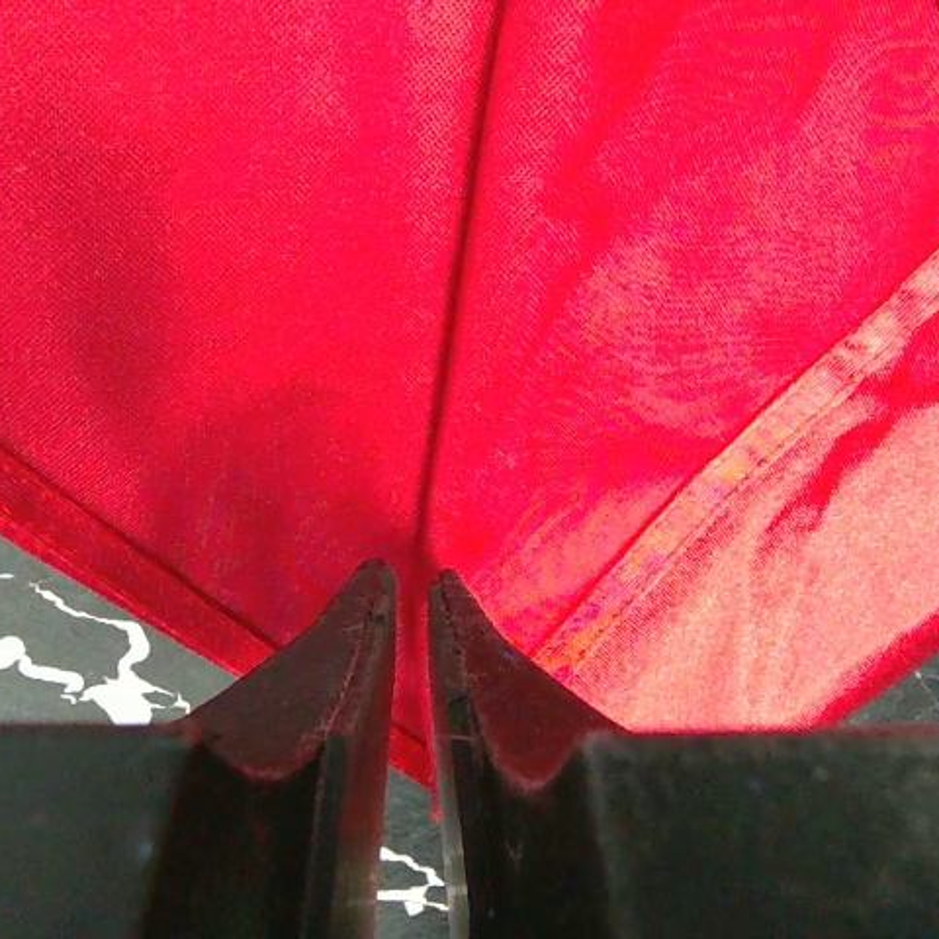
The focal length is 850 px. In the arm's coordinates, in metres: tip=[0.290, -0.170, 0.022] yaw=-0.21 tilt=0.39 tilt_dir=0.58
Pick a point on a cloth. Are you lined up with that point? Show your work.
Cloth: at (709, 313)
Spot straight below the gripper: (406, 575)
Gap right in the image ≈ 0.051 m
Gap up in the image ≈ 0.044 m
Image right, in the arm's axes = (cos(yaw), sin(yaw)) = (cos(-0.21), sin(-0.21)) = (0.978, -0.208)
Image up, in the arm's axes = (-sin(yaw), cos(yaw)) = (0.208, 0.978)
Move = gap right * image right + gap up * image up = 0.051 * (0.978, -0.208) + 0.044 * (0.208, 0.978) = (0.059, 0.032) m
New position = tip + move = (0.290, -0.170) + (0.059, 0.032) = (0.349, -0.138) m
Distance to move = sqrt(0.059^2 + 0.032^2) = 0.067 m
Lined up (within 0.02 m)? 0.067 >= 0.02, so no
